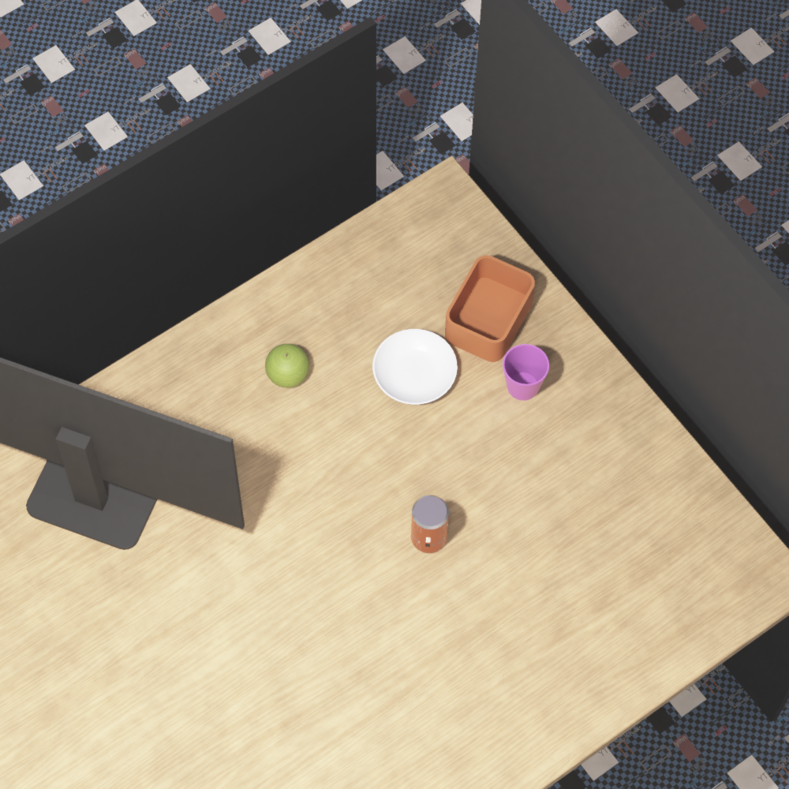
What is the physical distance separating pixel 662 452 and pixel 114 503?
1.016m

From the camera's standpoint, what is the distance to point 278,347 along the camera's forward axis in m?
4.093

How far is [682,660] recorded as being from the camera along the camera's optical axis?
3.903 metres

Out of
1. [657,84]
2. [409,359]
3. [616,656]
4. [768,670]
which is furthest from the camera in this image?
[657,84]

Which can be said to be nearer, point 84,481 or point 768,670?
point 84,481

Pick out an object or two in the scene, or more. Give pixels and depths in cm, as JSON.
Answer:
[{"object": "bowl", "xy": [414, 366], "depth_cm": 415.1}, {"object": "bin", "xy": [489, 308], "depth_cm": 420.7}]

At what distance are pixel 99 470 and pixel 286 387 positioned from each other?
409 millimetres

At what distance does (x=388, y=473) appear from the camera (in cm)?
405.8

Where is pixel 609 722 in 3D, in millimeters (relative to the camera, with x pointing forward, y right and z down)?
(3852, 377, 575)

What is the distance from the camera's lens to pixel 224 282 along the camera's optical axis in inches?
189.23

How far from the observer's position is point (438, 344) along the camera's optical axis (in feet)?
13.623

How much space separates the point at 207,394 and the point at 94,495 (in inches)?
12.31

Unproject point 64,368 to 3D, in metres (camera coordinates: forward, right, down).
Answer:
(4.660, -0.700, -0.054)

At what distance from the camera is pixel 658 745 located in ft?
15.548

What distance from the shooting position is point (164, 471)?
379.6 centimetres

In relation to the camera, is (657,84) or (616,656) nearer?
(616,656)

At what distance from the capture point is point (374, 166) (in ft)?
15.824

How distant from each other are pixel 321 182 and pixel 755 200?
3.942 ft
